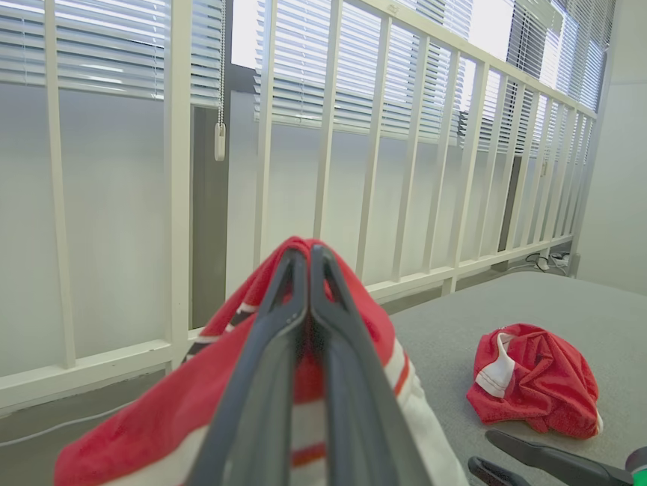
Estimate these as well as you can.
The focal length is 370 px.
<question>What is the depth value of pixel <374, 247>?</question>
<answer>1.293 m</answer>
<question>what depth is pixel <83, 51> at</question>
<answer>0.612 m</answer>
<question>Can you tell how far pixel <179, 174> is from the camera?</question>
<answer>0.669 m</answer>
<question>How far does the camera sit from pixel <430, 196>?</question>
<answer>1.441 m</answer>
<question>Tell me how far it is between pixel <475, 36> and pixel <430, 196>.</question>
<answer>0.684 m</answer>
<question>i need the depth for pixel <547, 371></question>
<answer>0.472 m</answer>
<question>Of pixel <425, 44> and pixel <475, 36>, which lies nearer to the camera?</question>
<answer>pixel <425, 44></answer>
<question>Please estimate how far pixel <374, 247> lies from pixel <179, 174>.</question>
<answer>0.781 m</answer>
